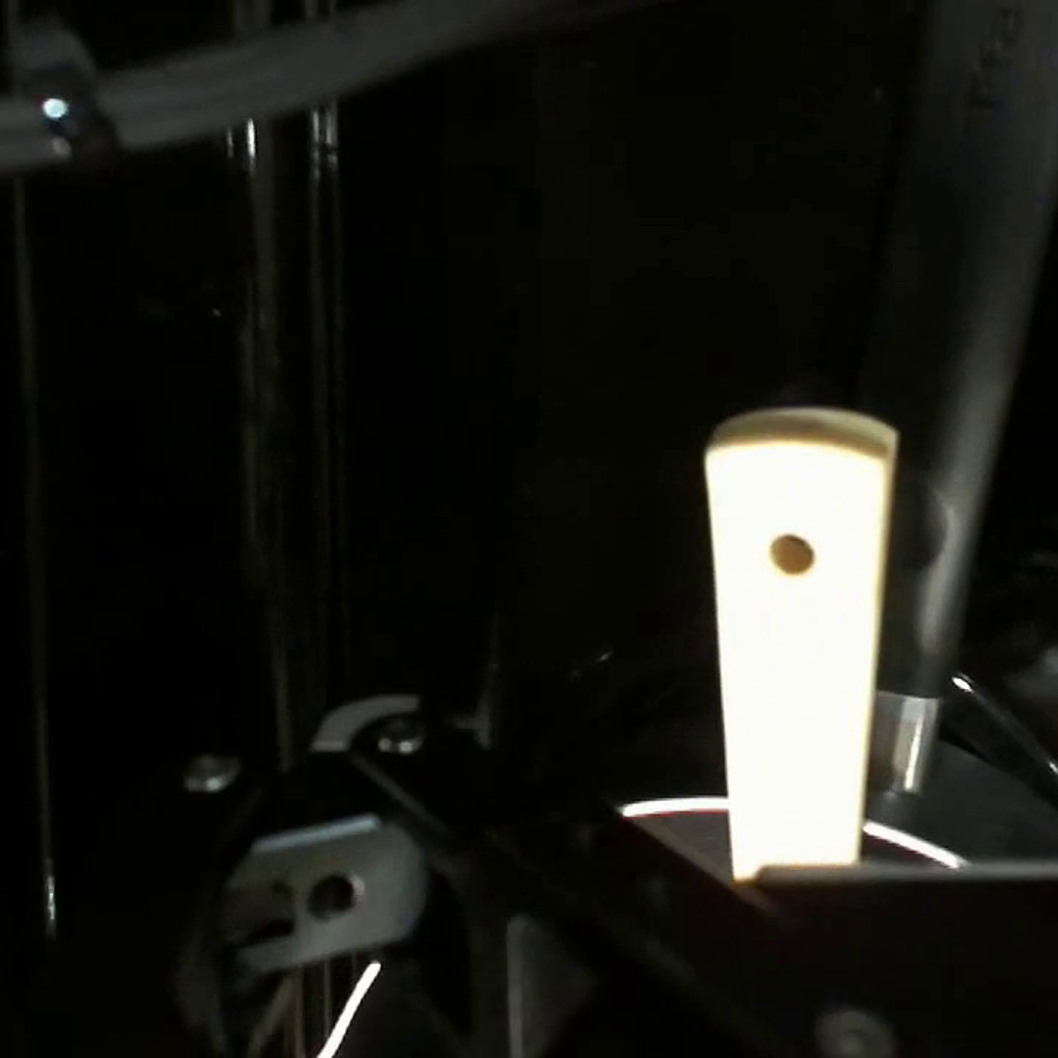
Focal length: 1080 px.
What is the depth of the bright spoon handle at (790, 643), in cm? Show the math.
True size ~ 2.5 cm
Edge pixels: (717, 643), (880, 643)
Apparent size = 880 - 717 = 163 px
Depth = focal length * true size / apparent size = 1080 * 2.5 / 163 = 16.6 cm
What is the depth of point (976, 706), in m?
0.291
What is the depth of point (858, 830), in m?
0.191
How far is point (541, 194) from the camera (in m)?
0.320
